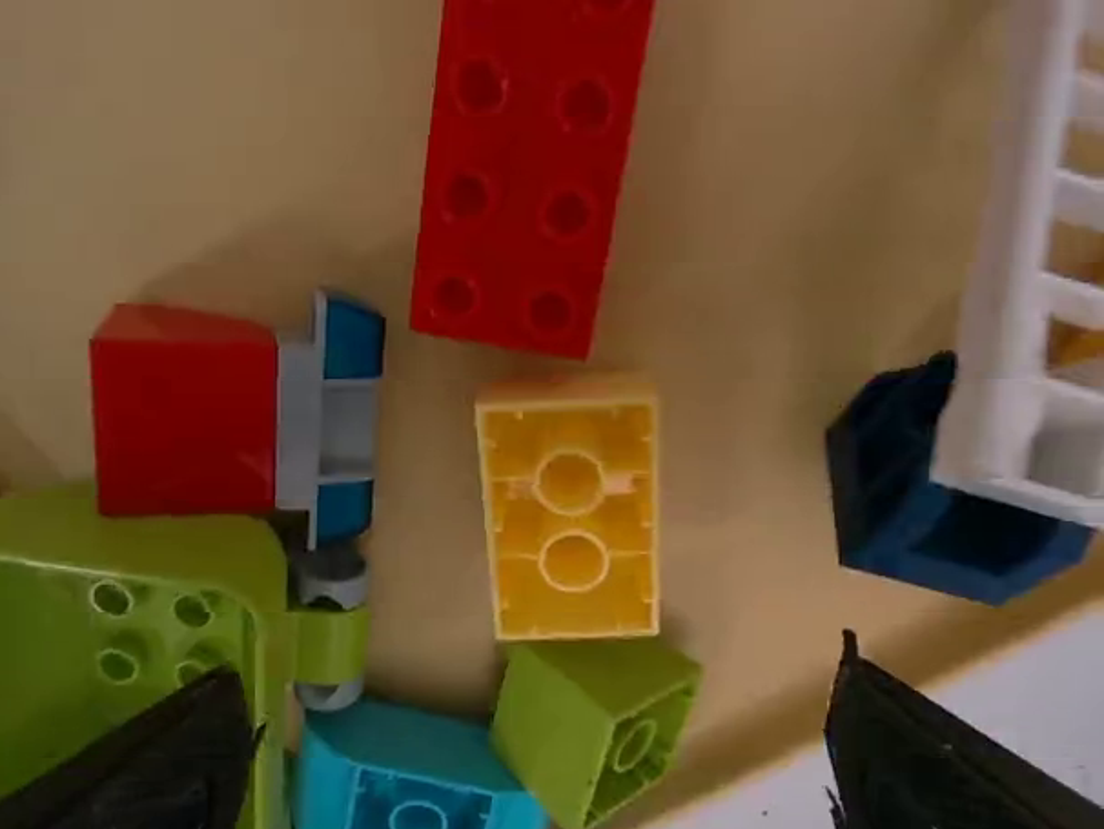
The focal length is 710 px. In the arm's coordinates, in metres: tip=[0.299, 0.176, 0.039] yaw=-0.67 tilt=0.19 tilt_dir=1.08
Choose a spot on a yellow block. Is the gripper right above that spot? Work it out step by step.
Yellow block: pixel (572, 576)
Going straight down, the gripper lands at: (547, 566)
Error right in the picture: about 0.005 m
Error up in the picture: about -0.002 m
Picture right, in the arm's axes = (cos(yaw), sin(yaw)) = (cos(-0.67), sin(-0.67)) = (0.784, -0.621)
Picture up, in the arm's axes = (-sin(yaw), cos(yaw)) = (0.621, 0.784)
Move = error right * picture right + error up * picture up = 0.005 * (0.784, -0.621) + (-0.002) * (0.621, 0.784) = (0.003, -0.005) m
New position = tip + move = (0.299, 0.176) + (0.003, -0.005) = (0.302, 0.171) m
Distance to move = sqrt(0.003^2 + (-0.005)^2) = 0.006 m
Lined up (within 0.02 m)? 0.006 < 0.02, so yes
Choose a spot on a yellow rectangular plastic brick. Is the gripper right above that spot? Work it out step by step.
Yellow rectangular plastic brick: pixel (572, 520)
Going straight down, the gripper lands at: (547, 566)
Error right in the picture: about 0.005 m
Error up in the picture: about 0.009 m
Picture right, in the arm's axes = (cos(yaw), sin(yaw)) = (cos(-0.67), sin(-0.67)) = (0.784, -0.621)
Picture up, in the arm's axes = (-sin(yaw), cos(yaw)) = (0.621, 0.784)
Move = error right * picture right + error up * picture up = 0.005 * (0.784, -0.621) + 0.009 * (0.621, 0.784) = (0.010, 0.004) m
New position = tip + move = (0.299, 0.176) + (0.010, 0.004) = (0.309, 0.180) m
Distance to move = sqrt(0.010^2 + 0.004^2) = 0.011 m
Lined up (within 0.02 m)? 0.011 < 0.02, so yes
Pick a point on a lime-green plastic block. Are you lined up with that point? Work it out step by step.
Lime-green plastic block: pixel (569, 727)
Going straight down, the gripper lands at: (547, 566)
Error right in the picture: about 0.005 m
Error up in the picture: about -0.035 m
Picture right, in the arm's axes = (cos(yaw), sin(yaw)) = (cos(-0.67), sin(-0.67)) = (0.784, -0.621)
Picture up, in the arm's axes = (-sin(yaw), cos(yaw)) = (0.621, 0.784)
Move = error right * picture right + error up * picture up = 0.005 * (0.784, -0.621) + (-0.035) * (0.621, 0.784) = (-0.018, -0.031) m
New position = tip + move = (0.299, 0.176) + (-0.018, -0.031) = (0.281, 0.145) m
Distance to move = sqrt((-0.018)^2 + (-0.031)^2) = 0.036 m
Lined up (within 0.02 m)? 0.036 >= 0.02, so no
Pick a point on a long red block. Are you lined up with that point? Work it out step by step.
Long red block: pixel (525, 201)
Going straight down, the gripper lands at: (547, 566)
Error right in the picture: about -0.002 m
Error up in the picture: about 0.066 m
Picture right, in the arm's axes = (cos(yaw), sin(yaw)) = (cos(-0.67), sin(-0.67)) = (0.784, -0.621)
Picture up, in the arm's axes = (-sin(yaw), cos(yaw)) = (0.621, 0.784)
Move = error right * picture right + error up * picture up = -0.002 * (0.784, -0.621) + 0.066 * (0.621, 0.784) = (0.039, 0.053) m
New position = tip + move = (0.299, 0.176) + (0.039, 0.053) = (0.338, 0.229) m
Distance to move = sqrt(0.039^2 + 0.053^2) = 0.066 m
Lined up (within 0.02 m)? 0.066 >= 0.02, so no
